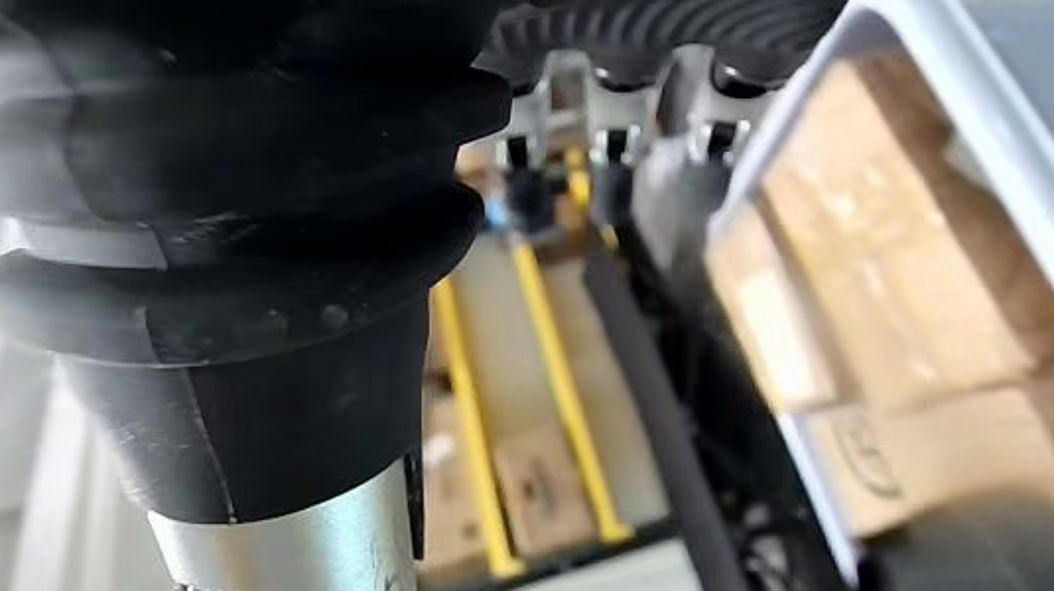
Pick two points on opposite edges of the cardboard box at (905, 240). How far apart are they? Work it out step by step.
True size ≈ 12.8 cm
Edges: (814, 293), (988, 193)
Size in pixels = sqrt((988 - 814)^2 + (293 - 193)^2) = 201 px
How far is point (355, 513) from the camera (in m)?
0.07
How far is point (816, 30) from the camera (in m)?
0.10
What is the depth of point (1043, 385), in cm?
29.4
